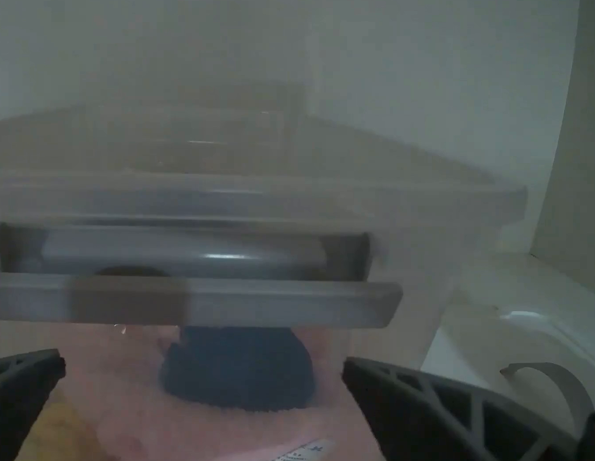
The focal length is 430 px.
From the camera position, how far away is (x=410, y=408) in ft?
0.288

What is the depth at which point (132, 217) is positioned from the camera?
0.133m

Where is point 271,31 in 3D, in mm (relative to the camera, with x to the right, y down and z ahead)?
(-31, -287, 611)

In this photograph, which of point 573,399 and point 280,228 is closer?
point 280,228

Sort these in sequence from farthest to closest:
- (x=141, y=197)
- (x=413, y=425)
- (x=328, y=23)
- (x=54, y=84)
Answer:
(x=328, y=23)
(x=54, y=84)
(x=141, y=197)
(x=413, y=425)

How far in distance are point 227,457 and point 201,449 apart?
0.58 inches

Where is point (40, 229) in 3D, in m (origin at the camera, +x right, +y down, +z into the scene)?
(-0.085, -0.001, 0.130)

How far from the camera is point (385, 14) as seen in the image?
2.106 ft

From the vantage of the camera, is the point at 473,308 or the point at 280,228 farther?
the point at 473,308

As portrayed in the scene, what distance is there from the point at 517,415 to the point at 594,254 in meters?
0.782

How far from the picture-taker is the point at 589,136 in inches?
28.47

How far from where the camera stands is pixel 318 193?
5.73 inches

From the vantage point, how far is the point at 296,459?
0.226m

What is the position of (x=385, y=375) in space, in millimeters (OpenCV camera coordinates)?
(20, 32, 98)

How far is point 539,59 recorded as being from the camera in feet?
2.384

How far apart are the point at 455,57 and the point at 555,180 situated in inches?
11.73

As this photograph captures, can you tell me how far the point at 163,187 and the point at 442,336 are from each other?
434mm

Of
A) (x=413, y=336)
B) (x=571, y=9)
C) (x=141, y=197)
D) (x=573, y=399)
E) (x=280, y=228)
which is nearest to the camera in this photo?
(x=141, y=197)

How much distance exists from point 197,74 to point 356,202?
52.9cm

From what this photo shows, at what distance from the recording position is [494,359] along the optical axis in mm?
461

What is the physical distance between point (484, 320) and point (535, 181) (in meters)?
0.383

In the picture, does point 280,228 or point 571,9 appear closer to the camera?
point 280,228

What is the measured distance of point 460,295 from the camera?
63.7cm
